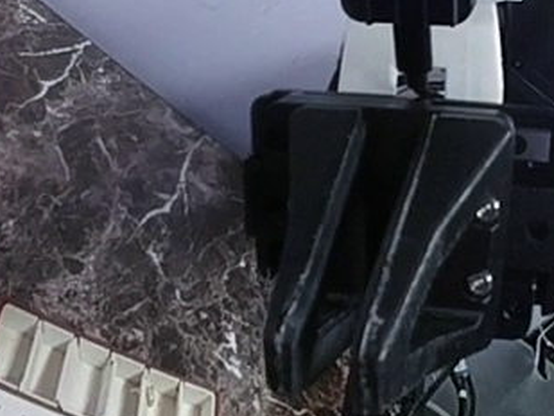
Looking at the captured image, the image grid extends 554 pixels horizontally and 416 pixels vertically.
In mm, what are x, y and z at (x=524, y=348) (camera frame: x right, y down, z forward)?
(328, 194, 770)

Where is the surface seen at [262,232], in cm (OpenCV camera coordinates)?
(-0.5, 0.8, 20.5)

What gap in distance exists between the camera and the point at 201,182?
61.6cm

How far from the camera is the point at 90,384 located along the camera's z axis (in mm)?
345

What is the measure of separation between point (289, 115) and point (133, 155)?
426mm

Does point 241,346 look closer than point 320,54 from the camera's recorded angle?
Yes

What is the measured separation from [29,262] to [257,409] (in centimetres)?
19.4

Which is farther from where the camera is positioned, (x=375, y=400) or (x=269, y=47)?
(x=269, y=47)

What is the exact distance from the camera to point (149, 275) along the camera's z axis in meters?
0.477

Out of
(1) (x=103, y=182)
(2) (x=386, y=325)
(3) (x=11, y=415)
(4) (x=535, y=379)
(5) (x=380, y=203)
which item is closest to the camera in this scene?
(2) (x=386, y=325)

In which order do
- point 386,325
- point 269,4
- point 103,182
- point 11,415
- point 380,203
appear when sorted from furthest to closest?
1. point 269,4
2. point 103,182
3. point 11,415
4. point 380,203
5. point 386,325

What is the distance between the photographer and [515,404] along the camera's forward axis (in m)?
0.652

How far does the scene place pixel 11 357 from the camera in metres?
0.326

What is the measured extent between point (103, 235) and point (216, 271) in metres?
0.105

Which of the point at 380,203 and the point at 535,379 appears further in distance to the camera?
the point at 535,379

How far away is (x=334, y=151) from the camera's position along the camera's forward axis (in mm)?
145

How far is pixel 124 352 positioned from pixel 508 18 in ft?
1.054

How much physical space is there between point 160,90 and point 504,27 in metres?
0.591

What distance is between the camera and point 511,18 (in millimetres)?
219

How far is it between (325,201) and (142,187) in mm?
438

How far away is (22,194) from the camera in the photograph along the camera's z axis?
17.72 inches

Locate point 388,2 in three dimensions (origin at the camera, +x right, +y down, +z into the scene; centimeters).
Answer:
(2.9, -5.5, 15.6)

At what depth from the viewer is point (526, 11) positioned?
0.215 metres
